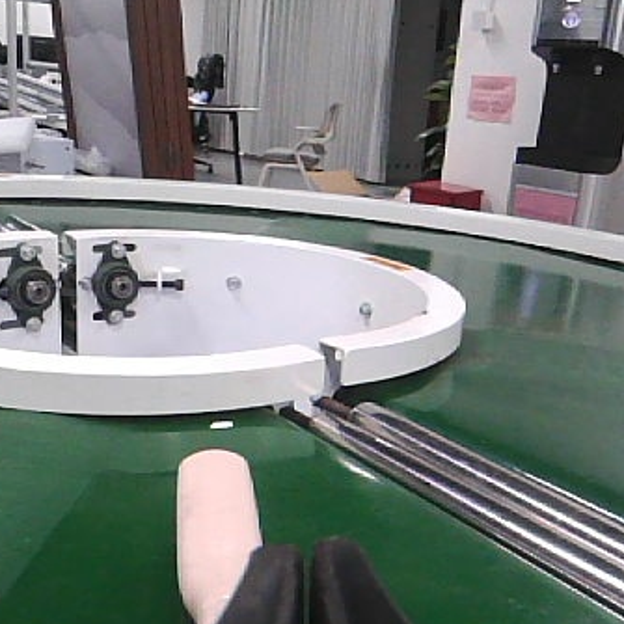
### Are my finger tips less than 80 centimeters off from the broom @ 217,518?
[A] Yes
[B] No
[A] Yes

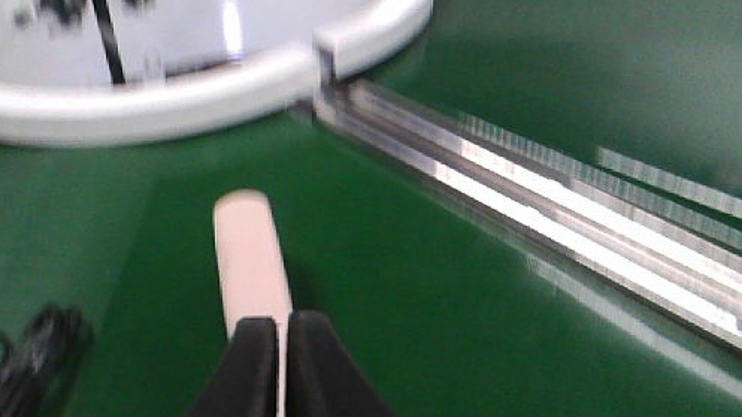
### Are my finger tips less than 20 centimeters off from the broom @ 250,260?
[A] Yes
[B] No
[B] No

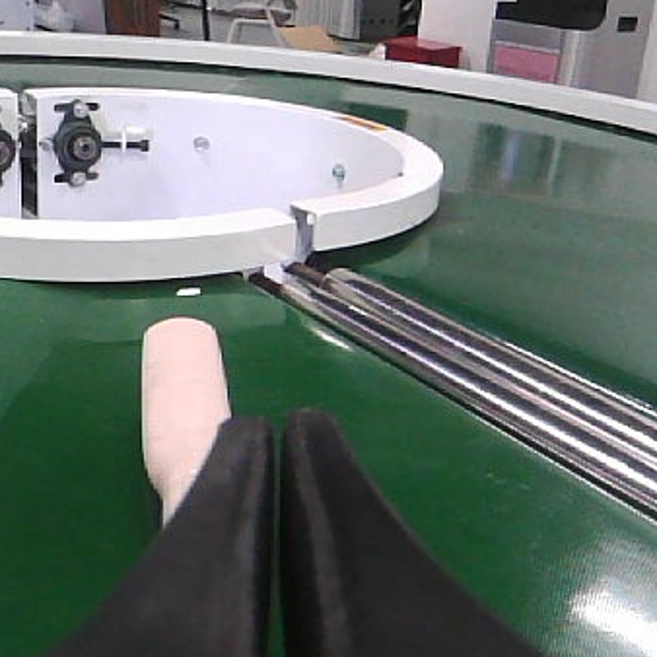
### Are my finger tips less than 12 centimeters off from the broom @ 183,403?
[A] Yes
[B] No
[B] No

